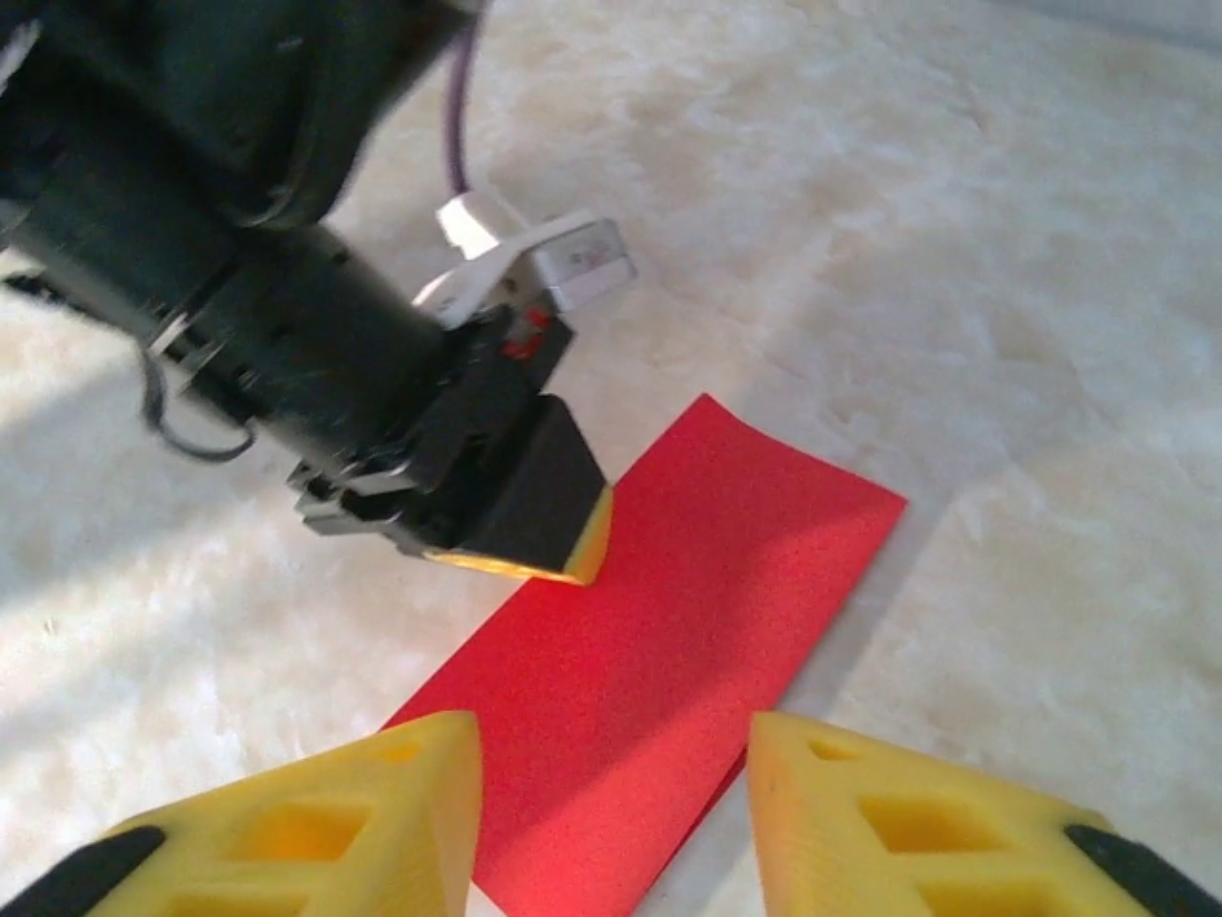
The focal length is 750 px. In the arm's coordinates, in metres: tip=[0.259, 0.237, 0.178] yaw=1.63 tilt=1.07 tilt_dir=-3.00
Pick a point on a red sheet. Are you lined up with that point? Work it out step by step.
Red sheet: at (667, 612)
Spot straight below the gripper: (691, 894)
Offset right in the image ≈ -0.004 m
Offset up in the image ≈ 0.090 m
Image right, in the arm's axes = (cos(yaw), sin(yaw)) = (cos(1.63), sin(1.63)) = (-0.059, 0.998)
Image up, in the arm's axes = (-sin(yaw), cos(yaw)) = (-0.998, -0.059)
Move = offset right * image right + offset up * image up = -0.004 * (-0.059, 0.998) + 0.090 * (-0.998, -0.059) = (-0.090, -0.009) m
New position = tip + move = (0.259, 0.237) + (-0.090, -0.009) = (0.169, 0.228) m
Distance to move = sqrt((-0.090)^2 + (-0.009)^2) = 0.090 m
Lined up (within 0.02 m)? 0.090 >= 0.02, so no
